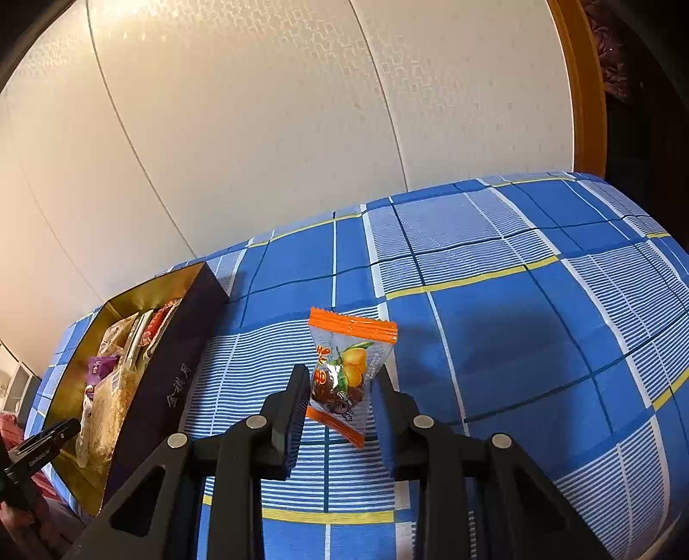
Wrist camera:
**Which is closer: the box at pixel (172, 371), the blue checked cloth at pixel (517, 323)?**
The blue checked cloth.

**Check the photo: how much farther is the white panelled wall at pixel (259, 129) than the orange-edged candy packet at pixel (349, 371), in millimetres?**
Roughly 190 millimetres.

**Estimate the distance between the camera and point (542, 433). Report lengths in millimetres.**
Roughly 99 millimetres.

**At what distance from the camera does point (339, 478) appear, in millimetres?**
Roughly 122 millimetres.

**Estimate the distance between the camera and point (556, 258). Report lengths in millimetres.**
Roughly 175 millimetres.

**What's the camera depth reading for point (539, 400), in millimetres?**
Roughly 112 millimetres.

**Tell me if point (212, 105) is farther away than point (292, 358). (Y/N)**
Y.

**In this picture, how far from the camera is point (357, 292), in millimetres?**
Roughly 224 millimetres.

